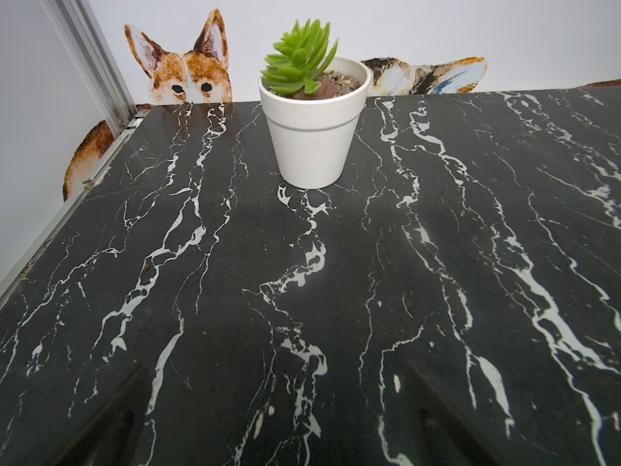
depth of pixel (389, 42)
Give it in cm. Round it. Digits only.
37
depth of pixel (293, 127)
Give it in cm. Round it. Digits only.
21
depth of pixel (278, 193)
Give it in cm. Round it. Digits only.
26
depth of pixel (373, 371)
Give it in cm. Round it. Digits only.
17
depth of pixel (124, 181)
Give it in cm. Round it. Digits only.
27
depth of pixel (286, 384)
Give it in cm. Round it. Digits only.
8
